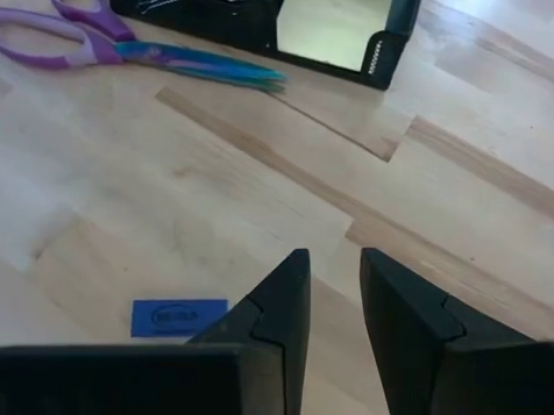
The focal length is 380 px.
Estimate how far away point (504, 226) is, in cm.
24.1
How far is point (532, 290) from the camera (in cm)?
23.0
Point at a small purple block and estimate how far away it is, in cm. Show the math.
Position in the image: (178, 316)
Edges: (179, 299), (179, 337)
Size in pixels = 337 - 299 = 38 px
Real size ≈ 2.1 cm
Depth = focal length · real size / size in pixels = 380 · 2.1 / 38 = 21.0 cm
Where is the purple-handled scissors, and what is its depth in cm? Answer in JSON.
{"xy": [111, 40], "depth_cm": 26.2}
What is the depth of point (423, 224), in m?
0.238
